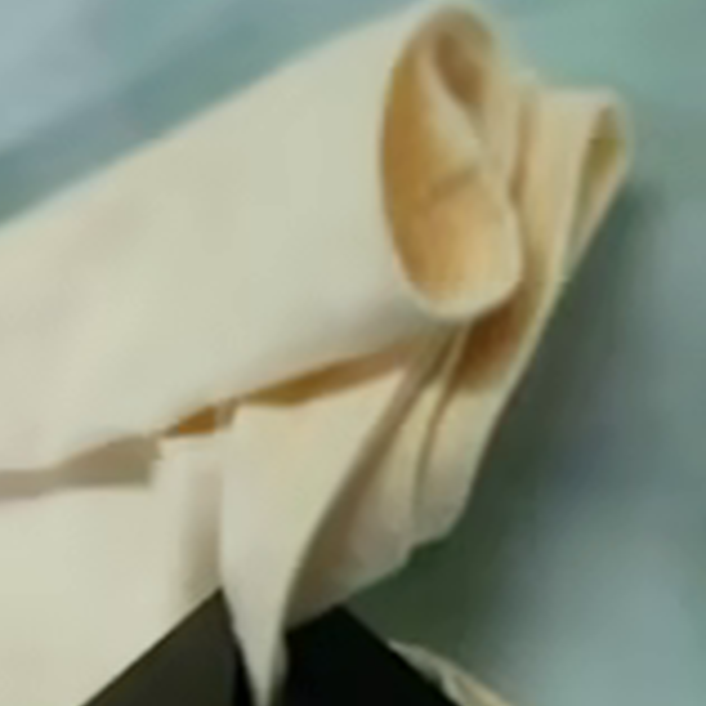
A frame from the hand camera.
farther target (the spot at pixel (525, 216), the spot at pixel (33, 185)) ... The spot at pixel (33, 185).
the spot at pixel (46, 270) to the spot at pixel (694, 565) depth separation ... 4.1 centimetres.
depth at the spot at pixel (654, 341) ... 14.1 centimetres.
